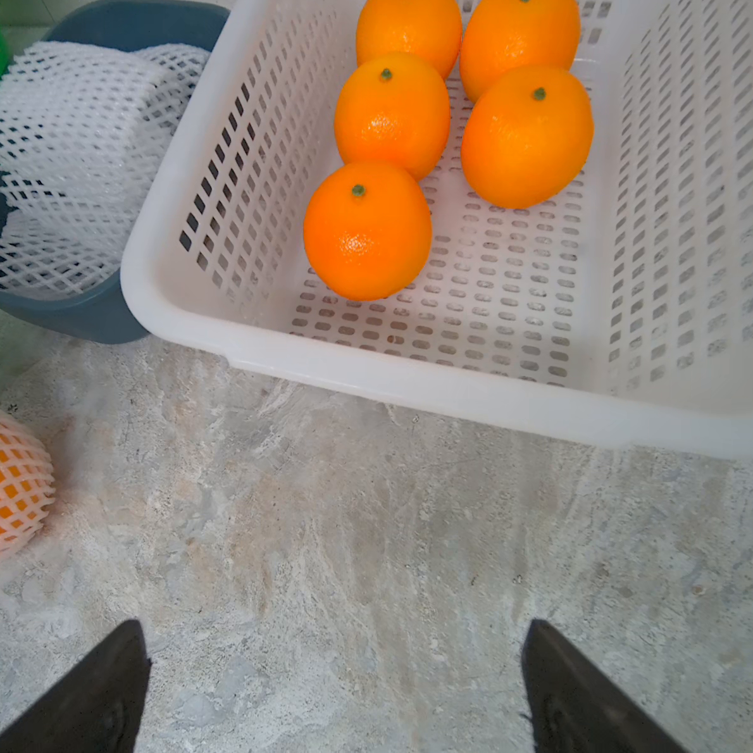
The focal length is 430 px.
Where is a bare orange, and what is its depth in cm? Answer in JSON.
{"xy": [530, 129], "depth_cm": 24.4}
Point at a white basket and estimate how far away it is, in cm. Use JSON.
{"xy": [631, 314], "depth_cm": 22.8}
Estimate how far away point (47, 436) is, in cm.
28.5
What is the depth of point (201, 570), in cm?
24.4
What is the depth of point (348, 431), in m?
0.260
